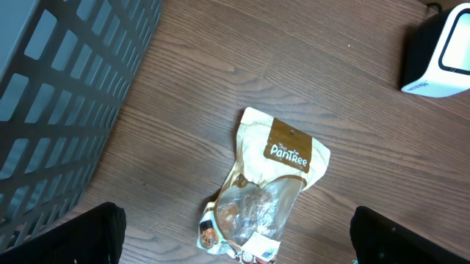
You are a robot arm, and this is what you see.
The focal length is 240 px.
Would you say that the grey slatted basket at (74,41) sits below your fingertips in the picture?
No

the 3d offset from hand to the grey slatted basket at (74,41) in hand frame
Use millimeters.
Left 109 mm, up 58 mm, forward 101 mm

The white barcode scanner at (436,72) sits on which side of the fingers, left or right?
Right

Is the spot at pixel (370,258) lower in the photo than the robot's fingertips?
Yes

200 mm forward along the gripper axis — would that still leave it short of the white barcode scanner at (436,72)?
Yes

